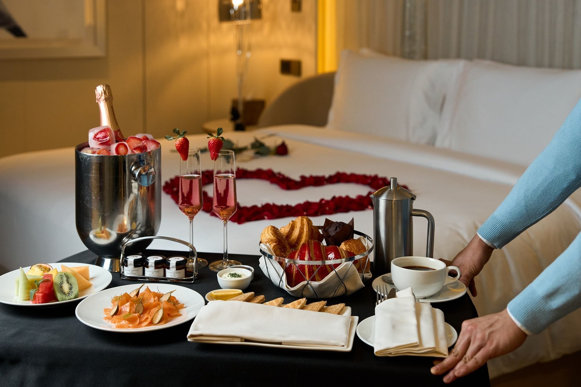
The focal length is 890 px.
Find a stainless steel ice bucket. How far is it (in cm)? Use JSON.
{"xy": [116, 201], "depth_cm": 179.4}
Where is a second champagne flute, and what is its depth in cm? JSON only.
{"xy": [191, 193], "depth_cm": 182.9}
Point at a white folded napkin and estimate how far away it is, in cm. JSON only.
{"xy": [269, 325], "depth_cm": 150.9}
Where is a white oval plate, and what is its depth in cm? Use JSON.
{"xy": [104, 301], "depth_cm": 161.6}
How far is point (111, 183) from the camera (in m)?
1.781
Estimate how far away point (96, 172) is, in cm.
177.5
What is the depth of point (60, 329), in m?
1.545
